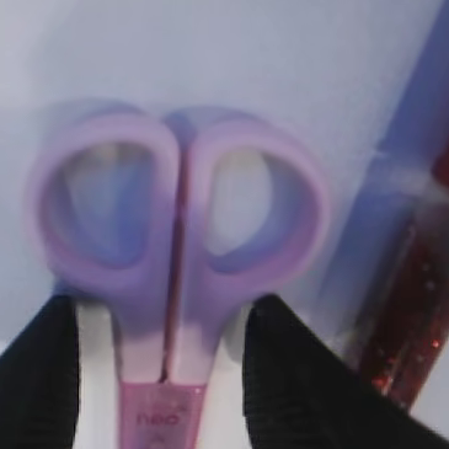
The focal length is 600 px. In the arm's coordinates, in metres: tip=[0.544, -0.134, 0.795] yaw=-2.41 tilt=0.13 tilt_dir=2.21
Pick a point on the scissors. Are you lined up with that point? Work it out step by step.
Scissors: at (169, 223)
Where the gripper would land: (158, 312)
Error right in the picture ~ 0.002 m
Error up in the picture ~ 0.024 m
Picture right, in the arm's axes = (cos(yaw), sin(yaw)) = (cos(-2.41), sin(-2.41)) = (-0.744, -0.668)
Picture up, in the arm's axes = (-sin(yaw), cos(yaw)) = (0.668, -0.744)
Move = error right * picture right + error up * picture up = 0.002 * (-0.744, -0.668) + 0.024 * (0.668, -0.744) = (0.015, -0.019) m
Goal = tip + move = (0.544, -0.134) + (0.015, -0.019) = (0.559, -0.153) m
Length of the move = sqrt(0.015**2 + (-0.019)**2) = 0.024 m
Lined up (within 0.02 m)? 0.024 >= 0.02, so no
